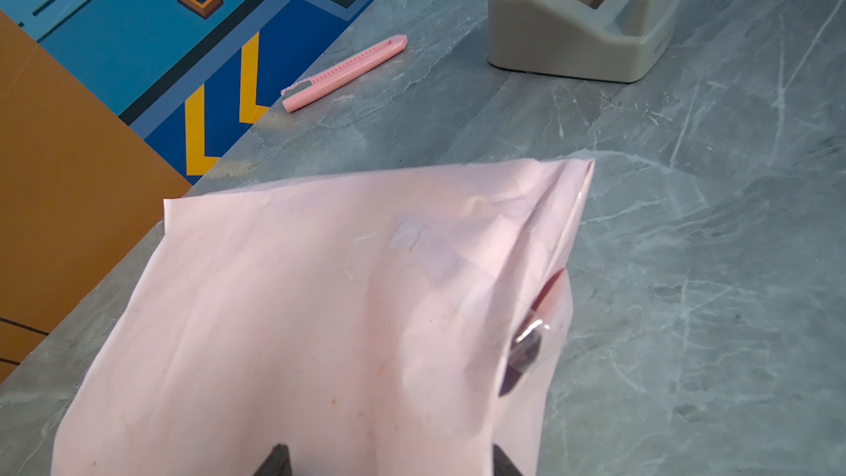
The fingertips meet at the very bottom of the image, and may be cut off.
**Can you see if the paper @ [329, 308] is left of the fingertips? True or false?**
true

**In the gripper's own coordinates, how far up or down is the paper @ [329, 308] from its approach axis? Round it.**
The paper @ [329, 308] is 1 inch up.

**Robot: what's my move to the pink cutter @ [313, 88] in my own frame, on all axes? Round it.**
Estimate: 3 inches left, 4 inches up and 13 inches forward.

